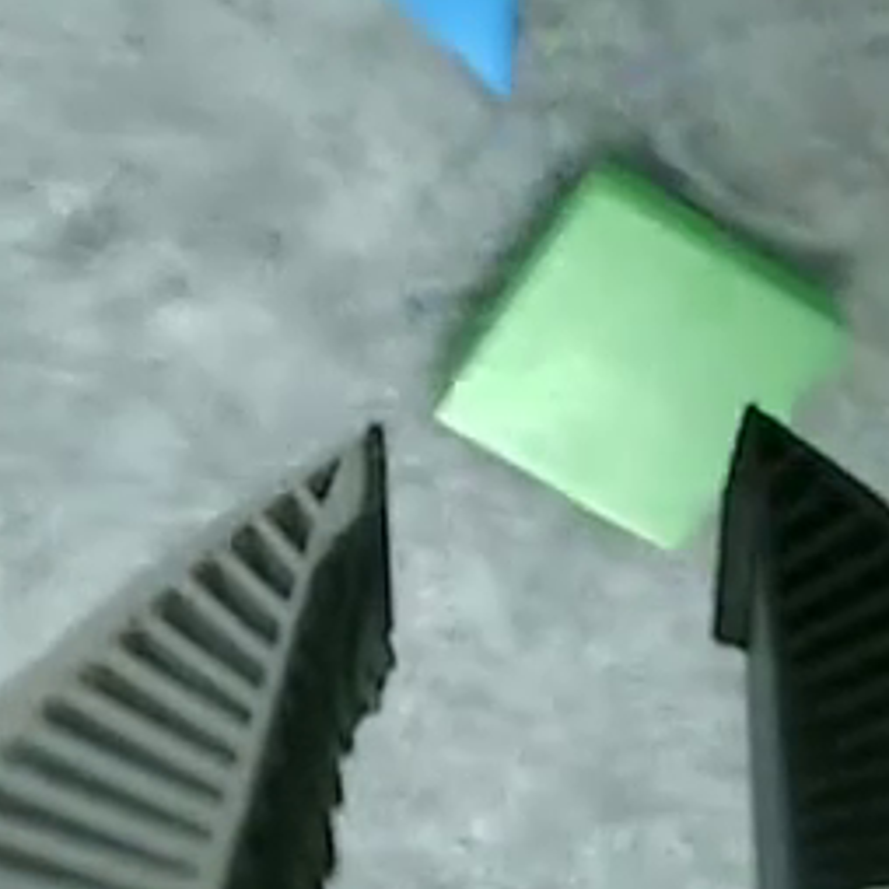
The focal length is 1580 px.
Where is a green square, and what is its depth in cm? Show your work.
Position in the image: (631, 337)
Endpoints: (563, 491), (726, 234)
Size in the image = √((726 − 563)² + (491 − 234)²) = 304 px
Real size ≈ 3.6 cm
Distance from the camera = focal length × real size ÷ size in the image = 1580 × 3.6 ÷ 304 = 18.7 cm
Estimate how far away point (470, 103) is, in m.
0.183
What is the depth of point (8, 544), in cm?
20.3
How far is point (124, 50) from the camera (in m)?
0.182
